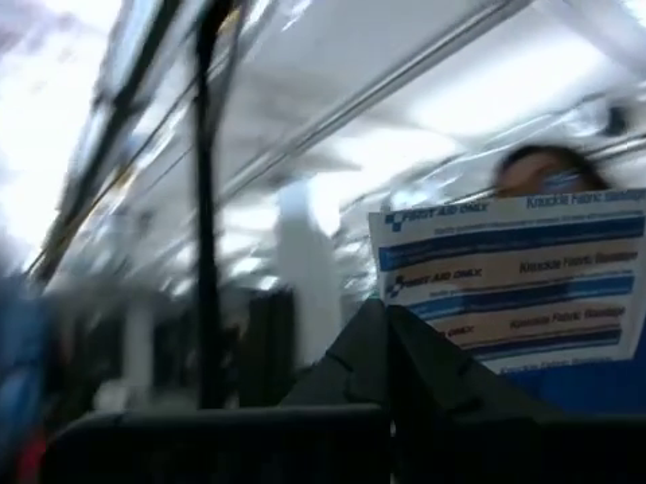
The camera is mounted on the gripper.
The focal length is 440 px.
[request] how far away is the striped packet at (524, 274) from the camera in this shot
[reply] around 15.2 cm
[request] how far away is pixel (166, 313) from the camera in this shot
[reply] around 432.1 cm
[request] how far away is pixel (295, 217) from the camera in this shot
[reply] around 350.8 cm
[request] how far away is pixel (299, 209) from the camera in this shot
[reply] around 350.0 cm
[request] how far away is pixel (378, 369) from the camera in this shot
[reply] around 7.1 cm
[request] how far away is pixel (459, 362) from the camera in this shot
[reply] around 7.3 cm
